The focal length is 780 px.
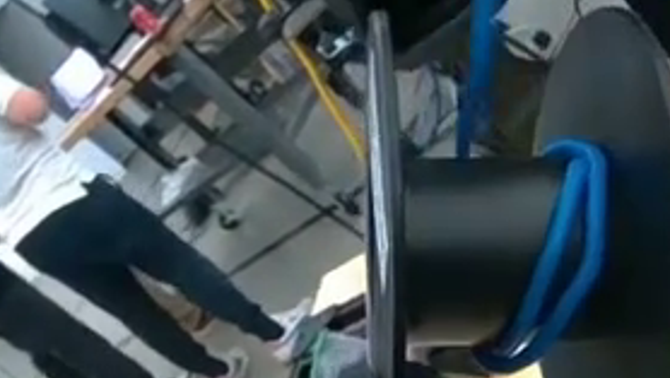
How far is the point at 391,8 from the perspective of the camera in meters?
0.211

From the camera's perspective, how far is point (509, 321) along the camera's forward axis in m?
0.127

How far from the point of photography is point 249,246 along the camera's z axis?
3.539 m

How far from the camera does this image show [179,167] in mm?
3645

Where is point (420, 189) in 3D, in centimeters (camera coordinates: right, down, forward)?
(1.3, 0.0, 12.5)

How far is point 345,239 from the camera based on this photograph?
112.51 inches

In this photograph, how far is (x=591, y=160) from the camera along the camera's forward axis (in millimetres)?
124

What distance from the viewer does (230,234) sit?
3.851 metres

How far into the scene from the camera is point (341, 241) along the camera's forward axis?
9.380 feet

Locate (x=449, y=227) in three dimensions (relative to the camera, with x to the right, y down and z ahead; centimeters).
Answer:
(1.8, 0.6, 12.2)

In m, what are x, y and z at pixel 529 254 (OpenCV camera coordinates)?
(0.030, 0.010, 0.122)

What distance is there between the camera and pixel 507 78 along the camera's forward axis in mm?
581
